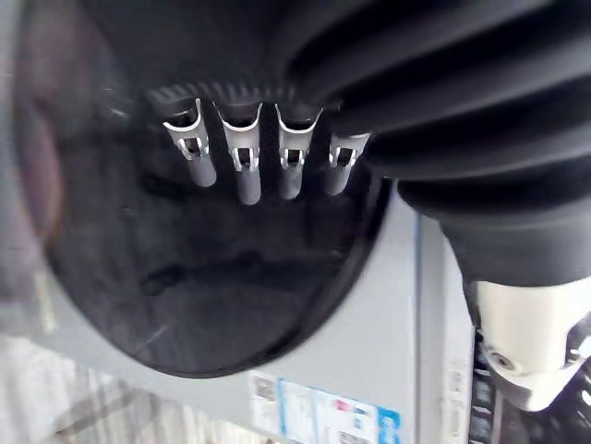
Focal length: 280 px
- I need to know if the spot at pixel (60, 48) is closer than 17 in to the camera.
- yep
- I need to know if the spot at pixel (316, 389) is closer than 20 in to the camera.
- yep
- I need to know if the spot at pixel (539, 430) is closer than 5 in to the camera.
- nope
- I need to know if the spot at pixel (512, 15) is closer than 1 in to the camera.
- nope
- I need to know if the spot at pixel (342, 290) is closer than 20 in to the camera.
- yep
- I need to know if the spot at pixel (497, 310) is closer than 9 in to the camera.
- yep
